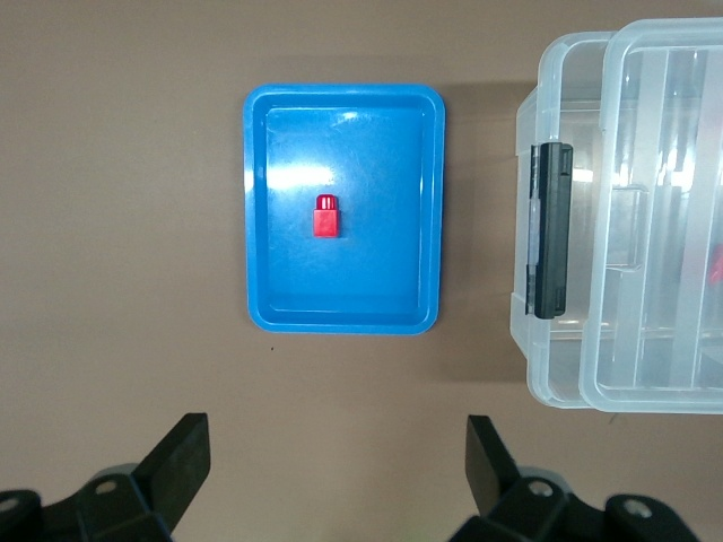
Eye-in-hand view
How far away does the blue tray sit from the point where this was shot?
approx. 62.8 centimeters
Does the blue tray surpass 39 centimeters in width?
no
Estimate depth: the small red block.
approx. 58.9 centimeters
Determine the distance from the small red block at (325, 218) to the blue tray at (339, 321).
approx. 14.8 centimeters
